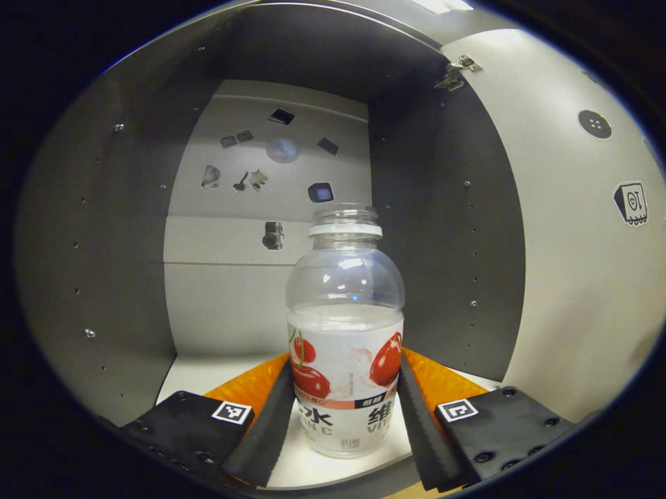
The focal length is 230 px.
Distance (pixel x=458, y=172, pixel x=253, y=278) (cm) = 34
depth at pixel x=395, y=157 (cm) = 36
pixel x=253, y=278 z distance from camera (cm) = 32
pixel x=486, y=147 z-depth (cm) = 19
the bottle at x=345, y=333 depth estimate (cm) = 9
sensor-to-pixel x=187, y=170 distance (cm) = 29
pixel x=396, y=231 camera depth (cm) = 36
